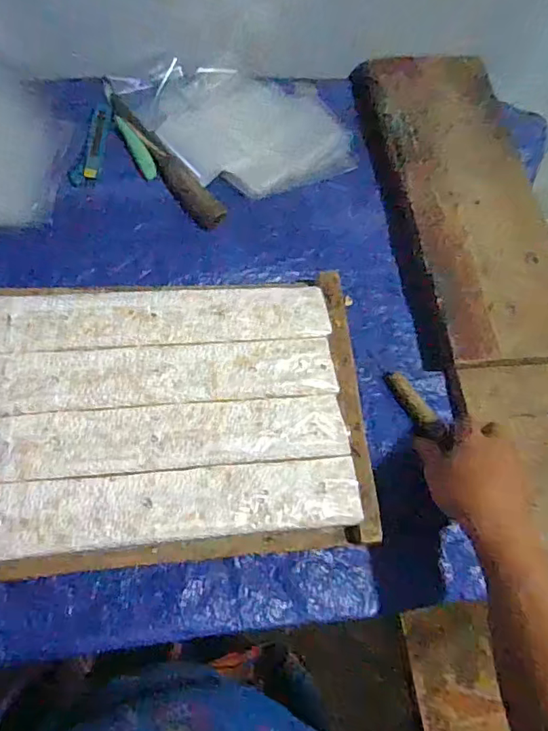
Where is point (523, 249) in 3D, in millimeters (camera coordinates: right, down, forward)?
(311, -148, 683)

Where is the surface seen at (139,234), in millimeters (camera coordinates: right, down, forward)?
(-169, -164, 631)

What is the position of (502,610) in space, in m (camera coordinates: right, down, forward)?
(0.184, 0.200, 0.455)

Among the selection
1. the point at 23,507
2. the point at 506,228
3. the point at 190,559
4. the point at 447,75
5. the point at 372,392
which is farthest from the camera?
the point at 447,75

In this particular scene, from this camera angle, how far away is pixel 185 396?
0.52m

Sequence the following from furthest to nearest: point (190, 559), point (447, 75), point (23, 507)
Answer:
point (447, 75) > point (190, 559) > point (23, 507)

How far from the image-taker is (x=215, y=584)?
51.5 centimetres

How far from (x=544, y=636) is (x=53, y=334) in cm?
49.6

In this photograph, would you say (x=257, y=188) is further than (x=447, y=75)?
No

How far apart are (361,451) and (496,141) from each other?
0.51 meters

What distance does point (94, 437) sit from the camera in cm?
48.1

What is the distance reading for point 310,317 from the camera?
578 millimetres

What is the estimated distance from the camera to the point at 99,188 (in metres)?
0.63

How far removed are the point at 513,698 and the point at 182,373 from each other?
383 mm

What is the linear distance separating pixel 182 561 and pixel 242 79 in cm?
65.1

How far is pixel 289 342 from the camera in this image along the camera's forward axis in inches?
22.03

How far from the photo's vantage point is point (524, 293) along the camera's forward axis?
2.161 ft

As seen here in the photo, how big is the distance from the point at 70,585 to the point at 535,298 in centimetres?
60.8

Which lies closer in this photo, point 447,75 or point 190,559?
point 190,559

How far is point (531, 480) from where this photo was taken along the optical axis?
24.22 inches

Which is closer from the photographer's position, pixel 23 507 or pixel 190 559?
pixel 23 507

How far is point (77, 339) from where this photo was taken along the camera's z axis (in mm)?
512

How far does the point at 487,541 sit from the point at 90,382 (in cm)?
38.5
